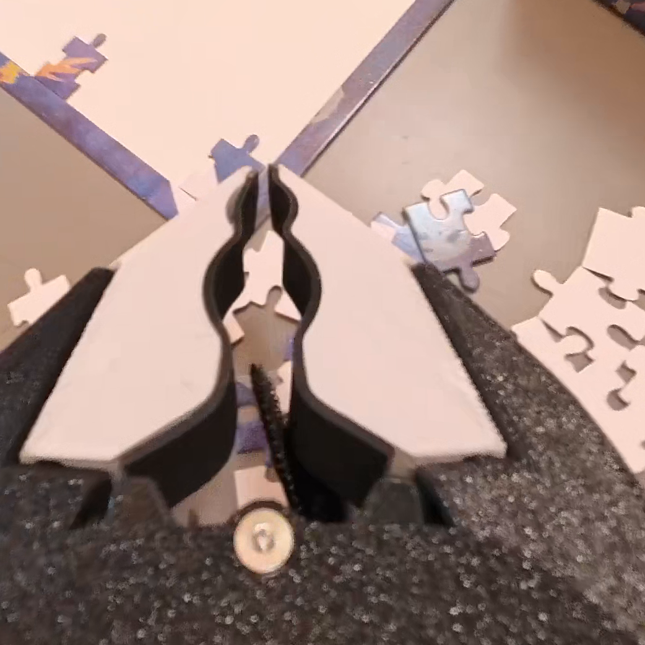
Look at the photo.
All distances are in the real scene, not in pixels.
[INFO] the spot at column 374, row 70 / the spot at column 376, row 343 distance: 7.4 inches
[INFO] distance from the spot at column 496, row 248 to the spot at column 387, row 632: 7.0 inches
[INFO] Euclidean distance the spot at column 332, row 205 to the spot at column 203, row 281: 1.5 inches
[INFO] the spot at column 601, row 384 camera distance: 7.7 inches
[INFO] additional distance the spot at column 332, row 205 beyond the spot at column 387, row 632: 2.3 inches
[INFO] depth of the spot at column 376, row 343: 3.3 inches
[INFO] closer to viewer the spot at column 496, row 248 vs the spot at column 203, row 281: the spot at column 203, row 281
